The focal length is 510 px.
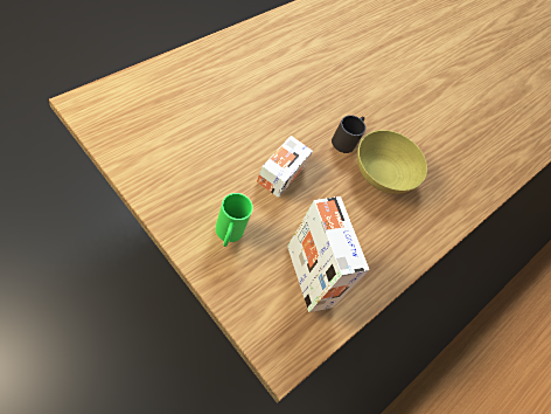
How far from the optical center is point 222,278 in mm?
1128

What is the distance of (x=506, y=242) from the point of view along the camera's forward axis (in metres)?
2.192

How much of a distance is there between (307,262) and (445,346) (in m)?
1.027

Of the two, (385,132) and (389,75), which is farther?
(389,75)

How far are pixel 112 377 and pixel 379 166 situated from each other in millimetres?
1018

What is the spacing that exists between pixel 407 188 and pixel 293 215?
31.8 cm

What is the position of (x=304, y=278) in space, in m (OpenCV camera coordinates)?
(0.063, 0.158, 1.135)

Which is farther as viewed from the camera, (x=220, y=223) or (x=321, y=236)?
(x=220, y=223)

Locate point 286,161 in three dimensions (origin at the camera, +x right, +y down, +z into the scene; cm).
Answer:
(2.7, -10.8, 124.2)

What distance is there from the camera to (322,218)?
1011mm

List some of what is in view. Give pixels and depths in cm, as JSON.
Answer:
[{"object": "box", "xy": [326, 254], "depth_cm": 100.9}, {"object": "mug", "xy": [235, 209], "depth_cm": 117.7}, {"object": "bowl", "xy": [391, 161], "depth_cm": 140.8}]

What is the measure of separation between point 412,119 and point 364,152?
23.7 centimetres

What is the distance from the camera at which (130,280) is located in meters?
1.728

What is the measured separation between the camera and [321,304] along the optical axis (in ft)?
3.624

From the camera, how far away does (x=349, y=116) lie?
1360 mm

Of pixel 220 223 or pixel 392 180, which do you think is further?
pixel 392 180

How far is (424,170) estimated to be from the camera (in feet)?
4.432

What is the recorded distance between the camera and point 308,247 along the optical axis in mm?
1087
